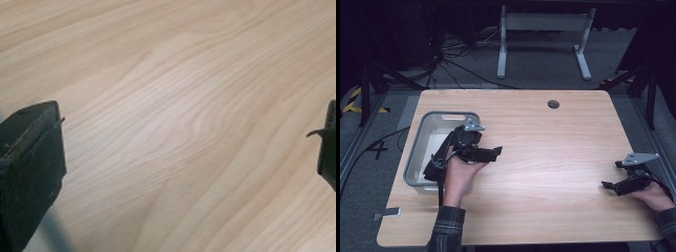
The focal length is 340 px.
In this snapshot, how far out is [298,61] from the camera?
0.296 m

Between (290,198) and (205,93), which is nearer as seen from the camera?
(290,198)

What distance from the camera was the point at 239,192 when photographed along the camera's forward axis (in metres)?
0.223

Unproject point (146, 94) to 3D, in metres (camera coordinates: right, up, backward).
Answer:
(-0.016, 0.023, -0.251)

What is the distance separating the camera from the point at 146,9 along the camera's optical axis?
0.299 metres

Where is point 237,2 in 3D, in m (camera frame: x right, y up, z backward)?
(0.068, 0.121, -0.326)

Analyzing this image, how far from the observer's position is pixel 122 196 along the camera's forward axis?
0.685ft

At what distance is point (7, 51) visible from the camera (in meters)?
0.249

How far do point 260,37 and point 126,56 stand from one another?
12.6 centimetres

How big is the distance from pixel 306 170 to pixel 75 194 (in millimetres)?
160

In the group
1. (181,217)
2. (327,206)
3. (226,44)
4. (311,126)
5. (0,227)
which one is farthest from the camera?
(226,44)

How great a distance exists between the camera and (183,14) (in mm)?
304

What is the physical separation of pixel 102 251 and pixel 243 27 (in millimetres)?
227

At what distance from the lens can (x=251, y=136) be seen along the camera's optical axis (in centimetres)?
24.7

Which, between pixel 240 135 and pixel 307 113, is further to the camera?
pixel 307 113

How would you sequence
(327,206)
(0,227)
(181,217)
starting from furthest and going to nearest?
1. (327,206)
2. (181,217)
3. (0,227)

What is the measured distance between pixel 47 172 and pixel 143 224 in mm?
124

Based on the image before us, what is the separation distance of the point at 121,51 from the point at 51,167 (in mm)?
190

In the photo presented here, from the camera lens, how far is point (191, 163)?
9.00 inches

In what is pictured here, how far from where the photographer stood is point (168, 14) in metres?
0.300

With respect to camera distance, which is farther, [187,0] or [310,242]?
[187,0]

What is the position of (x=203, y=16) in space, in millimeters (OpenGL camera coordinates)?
(33, 101, -306)

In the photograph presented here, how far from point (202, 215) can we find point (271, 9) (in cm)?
22.3
